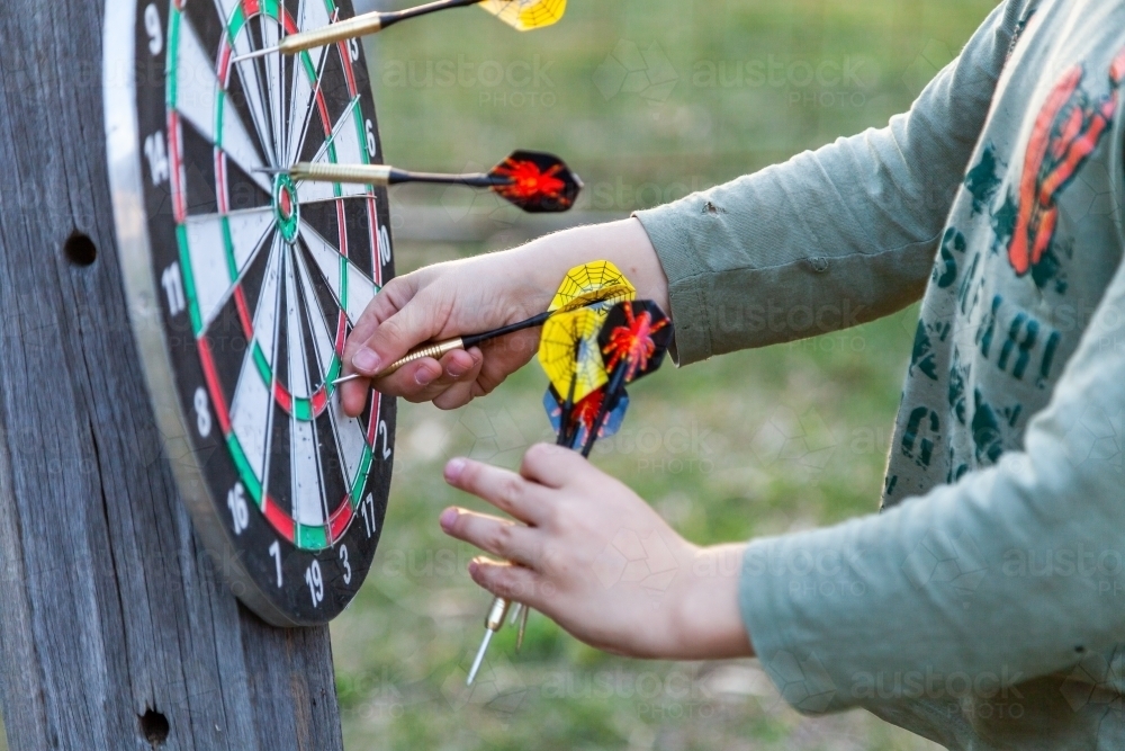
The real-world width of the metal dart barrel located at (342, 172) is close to 8mm.
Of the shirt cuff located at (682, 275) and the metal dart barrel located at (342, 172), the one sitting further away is the shirt cuff.
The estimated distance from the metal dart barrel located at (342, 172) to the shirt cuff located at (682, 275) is 223mm.
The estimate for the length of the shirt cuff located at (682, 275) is 84mm.
